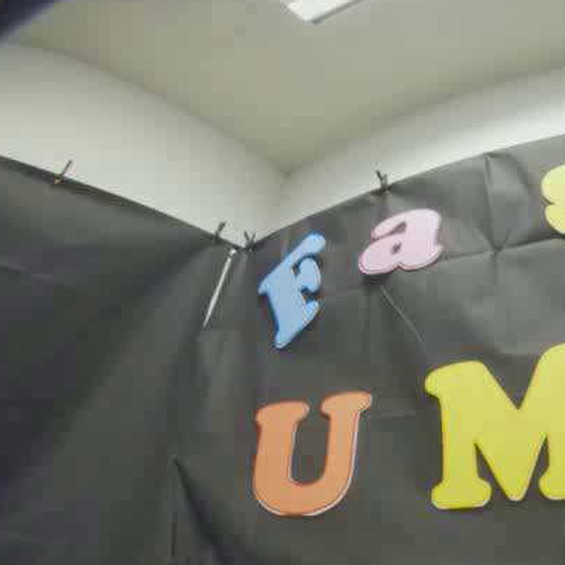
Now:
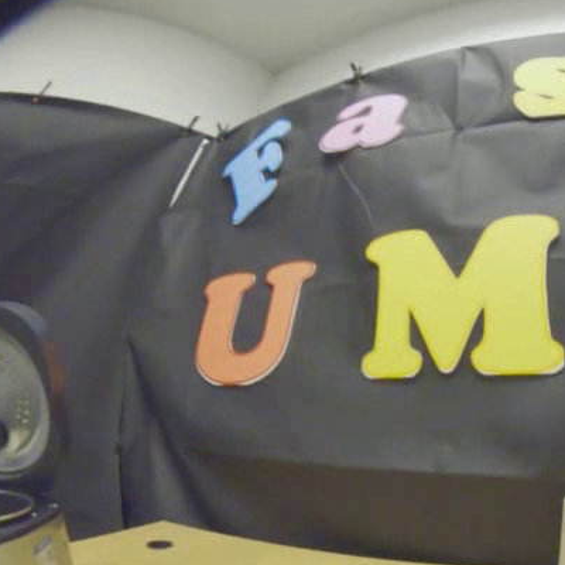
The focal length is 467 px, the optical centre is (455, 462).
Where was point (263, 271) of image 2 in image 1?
[316, 401]
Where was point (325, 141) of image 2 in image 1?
[364, 261]
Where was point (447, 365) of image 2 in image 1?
[516, 493]
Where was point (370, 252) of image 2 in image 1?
[429, 384]
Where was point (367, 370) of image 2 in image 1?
[438, 501]
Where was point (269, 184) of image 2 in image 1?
[310, 306]
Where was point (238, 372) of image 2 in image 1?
[301, 502]
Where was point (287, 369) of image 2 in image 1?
[354, 500]
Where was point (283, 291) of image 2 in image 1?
[340, 422]
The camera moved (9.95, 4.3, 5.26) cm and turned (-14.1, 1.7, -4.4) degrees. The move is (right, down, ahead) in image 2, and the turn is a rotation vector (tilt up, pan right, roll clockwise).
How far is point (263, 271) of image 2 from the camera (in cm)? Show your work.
Same point in image 1: (316, 401)
Lens distortion: too large to triangulate
Estimated depth ≈ 88.2 cm
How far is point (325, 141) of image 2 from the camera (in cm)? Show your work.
Same point in image 1: (364, 261)
Lens distortion: too large to triangulate
Estimated depth ≈ 83.6 cm
